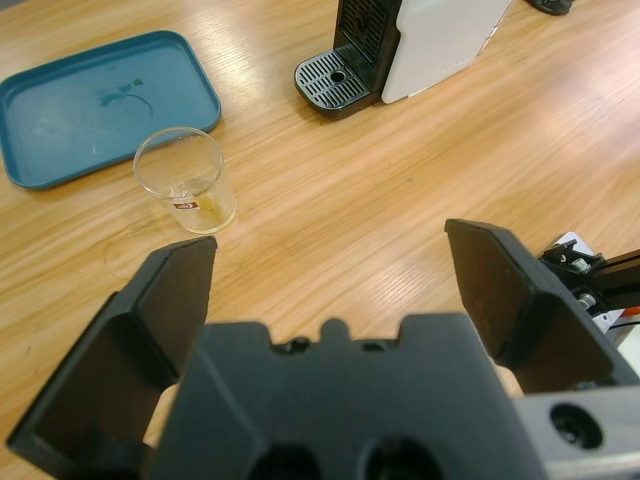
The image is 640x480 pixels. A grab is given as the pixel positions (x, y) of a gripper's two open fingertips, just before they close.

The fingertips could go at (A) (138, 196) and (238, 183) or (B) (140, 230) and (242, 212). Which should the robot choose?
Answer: A

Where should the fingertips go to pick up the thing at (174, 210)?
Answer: [[142, 199], [232, 158]]

